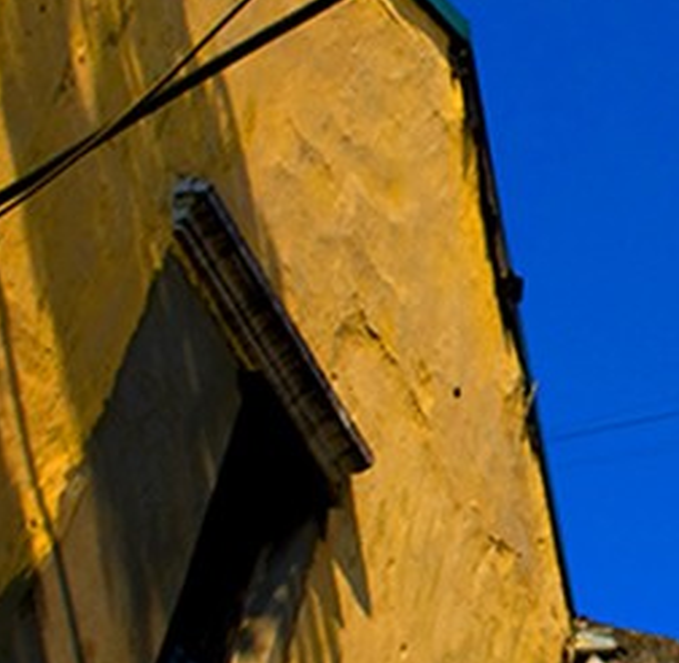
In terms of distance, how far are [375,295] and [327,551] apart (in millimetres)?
1505

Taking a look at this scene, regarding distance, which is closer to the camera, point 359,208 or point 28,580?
point 28,580

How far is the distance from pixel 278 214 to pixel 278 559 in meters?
1.60

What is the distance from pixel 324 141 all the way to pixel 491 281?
197 cm

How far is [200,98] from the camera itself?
792cm

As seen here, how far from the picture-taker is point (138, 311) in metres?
7.13

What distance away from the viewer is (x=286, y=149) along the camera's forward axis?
8.53m

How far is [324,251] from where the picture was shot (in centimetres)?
869

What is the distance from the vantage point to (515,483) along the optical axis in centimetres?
1051

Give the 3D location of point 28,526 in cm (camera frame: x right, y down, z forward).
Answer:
(-107, 67, 620)

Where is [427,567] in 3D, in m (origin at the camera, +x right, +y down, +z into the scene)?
(0.45, 1.21, 9.17)

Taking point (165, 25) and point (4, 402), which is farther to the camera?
point (165, 25)

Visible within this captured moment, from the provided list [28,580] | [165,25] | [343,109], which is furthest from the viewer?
[343,109]

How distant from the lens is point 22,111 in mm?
6614

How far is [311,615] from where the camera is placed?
797 centimetres

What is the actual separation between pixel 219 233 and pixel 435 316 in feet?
7.91

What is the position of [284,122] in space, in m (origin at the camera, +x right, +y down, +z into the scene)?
(-0.26, -0.98, 8.56)

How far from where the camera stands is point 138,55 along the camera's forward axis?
7.40 metres

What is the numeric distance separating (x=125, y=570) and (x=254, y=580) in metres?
1.21

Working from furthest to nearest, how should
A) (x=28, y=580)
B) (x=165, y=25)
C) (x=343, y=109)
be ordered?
(x=343, y=109) → (x=165, y=25) → (x=28, y=580)

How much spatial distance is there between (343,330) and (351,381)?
0.25 m

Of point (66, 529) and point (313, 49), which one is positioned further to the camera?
point (313, 49)

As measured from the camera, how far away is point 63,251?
22.1ft
